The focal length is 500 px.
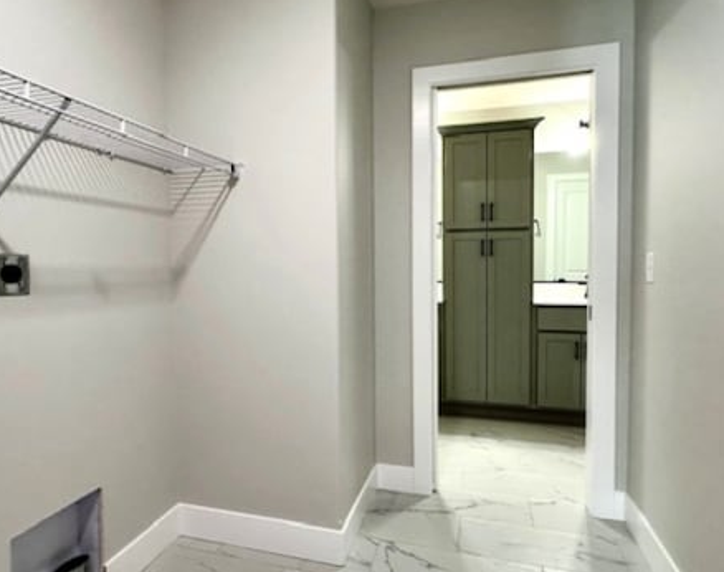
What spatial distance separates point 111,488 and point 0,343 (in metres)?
0.69

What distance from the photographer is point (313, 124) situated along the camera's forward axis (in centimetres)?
192

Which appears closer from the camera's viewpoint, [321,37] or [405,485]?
[321,37]

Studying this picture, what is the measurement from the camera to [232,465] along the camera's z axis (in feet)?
6.59

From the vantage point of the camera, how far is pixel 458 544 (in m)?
2.05

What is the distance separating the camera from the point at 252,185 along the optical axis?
6.50ft

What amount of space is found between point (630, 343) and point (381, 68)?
1.76m

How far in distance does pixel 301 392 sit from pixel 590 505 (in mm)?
1506

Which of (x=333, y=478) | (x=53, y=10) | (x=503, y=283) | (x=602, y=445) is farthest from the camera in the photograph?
(x=503, y=283)

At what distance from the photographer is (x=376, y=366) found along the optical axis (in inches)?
103

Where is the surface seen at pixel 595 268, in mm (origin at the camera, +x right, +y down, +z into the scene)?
(1048, -67, 2341)

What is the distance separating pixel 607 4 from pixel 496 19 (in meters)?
0.46

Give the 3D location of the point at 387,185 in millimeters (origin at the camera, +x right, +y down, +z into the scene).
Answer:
(124, -492, 2602)

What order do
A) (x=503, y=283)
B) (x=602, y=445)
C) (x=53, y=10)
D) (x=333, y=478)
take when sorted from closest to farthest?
(x=53, y=10)
(x=333, y=478)
(x=602, y=445)
(x=503, y=283)

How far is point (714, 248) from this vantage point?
1.52m

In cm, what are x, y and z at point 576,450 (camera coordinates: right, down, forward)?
(138, 107, 324)

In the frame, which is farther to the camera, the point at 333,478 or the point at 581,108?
the point at 581,108

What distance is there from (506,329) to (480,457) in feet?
3.65

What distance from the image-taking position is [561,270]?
4.38m

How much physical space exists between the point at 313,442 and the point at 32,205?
1.24m

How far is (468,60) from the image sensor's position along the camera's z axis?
2507 mm

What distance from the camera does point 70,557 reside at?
1591 millimetres

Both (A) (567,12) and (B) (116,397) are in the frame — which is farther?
(A) (567,12)
